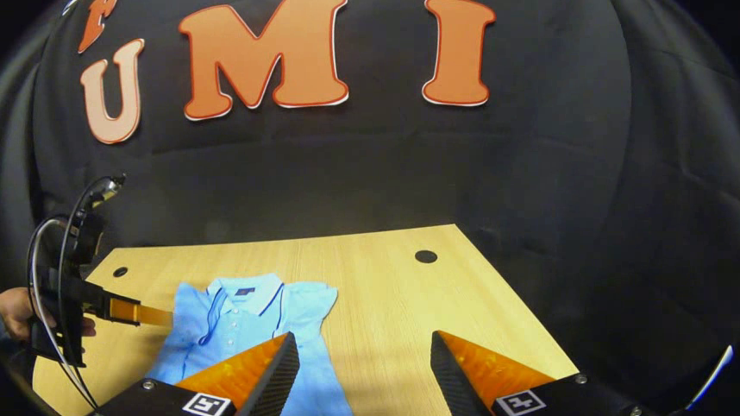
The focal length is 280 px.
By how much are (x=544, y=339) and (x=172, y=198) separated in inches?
34.54

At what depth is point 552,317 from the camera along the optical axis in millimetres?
668

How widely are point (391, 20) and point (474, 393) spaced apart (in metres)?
0.630

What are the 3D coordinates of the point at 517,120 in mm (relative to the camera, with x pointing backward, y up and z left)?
(-576, 244, -361)

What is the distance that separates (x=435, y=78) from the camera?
1.687 feet

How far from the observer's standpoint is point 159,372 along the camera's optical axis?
0.835 ft

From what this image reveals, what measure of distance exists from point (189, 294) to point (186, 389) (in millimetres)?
495

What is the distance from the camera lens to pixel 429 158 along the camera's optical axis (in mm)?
621

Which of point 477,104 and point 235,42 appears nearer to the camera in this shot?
point 235,42

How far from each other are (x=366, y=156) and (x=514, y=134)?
37.4 centimetres

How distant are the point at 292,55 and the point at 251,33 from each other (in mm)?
113

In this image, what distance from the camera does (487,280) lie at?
511 millimetres

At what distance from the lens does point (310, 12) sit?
16.25 inches

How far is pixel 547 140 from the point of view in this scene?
1.928 ft

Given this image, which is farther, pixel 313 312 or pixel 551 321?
pixel 551 321

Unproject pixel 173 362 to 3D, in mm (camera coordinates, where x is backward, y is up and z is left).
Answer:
(-282, -268, 303)

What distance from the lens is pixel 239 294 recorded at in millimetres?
479

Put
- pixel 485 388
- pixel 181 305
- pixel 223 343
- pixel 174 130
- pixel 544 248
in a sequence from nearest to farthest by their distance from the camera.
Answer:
1. pixel 485 388
2. pixel 223 343
3. pixel 181 305
4. pixel 174 130
5. pixel 544 248

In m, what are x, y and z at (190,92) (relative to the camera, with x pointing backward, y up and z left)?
(-0.460, 0.291, 0.387)

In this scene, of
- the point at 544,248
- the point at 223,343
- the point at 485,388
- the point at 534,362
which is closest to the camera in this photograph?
the point at 485,388

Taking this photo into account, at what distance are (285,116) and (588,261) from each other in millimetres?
854

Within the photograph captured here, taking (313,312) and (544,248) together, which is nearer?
(313,312)

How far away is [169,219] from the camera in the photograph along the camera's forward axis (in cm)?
60.1
